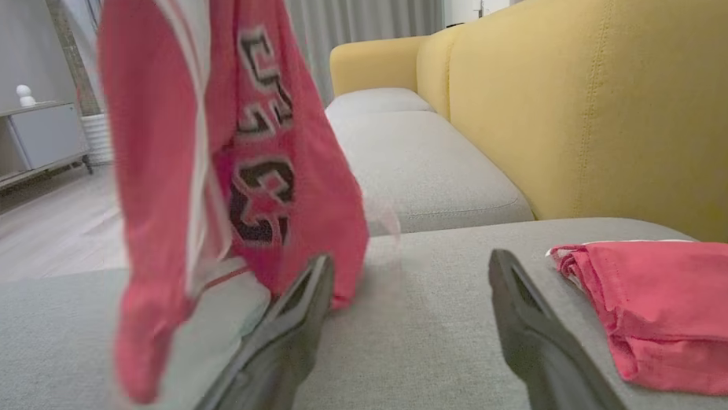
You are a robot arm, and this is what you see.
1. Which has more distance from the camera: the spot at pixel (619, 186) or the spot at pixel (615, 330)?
The spot at pixel (619, 186)
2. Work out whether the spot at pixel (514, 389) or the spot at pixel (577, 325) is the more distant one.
The spot at pixel (577, 325)
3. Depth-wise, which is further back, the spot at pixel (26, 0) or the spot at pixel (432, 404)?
The spot at pixel (26, 0)
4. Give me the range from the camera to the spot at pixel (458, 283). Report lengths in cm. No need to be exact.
Approximately 34 cm
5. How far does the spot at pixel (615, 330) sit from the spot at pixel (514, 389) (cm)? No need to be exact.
Approximately 8 cm
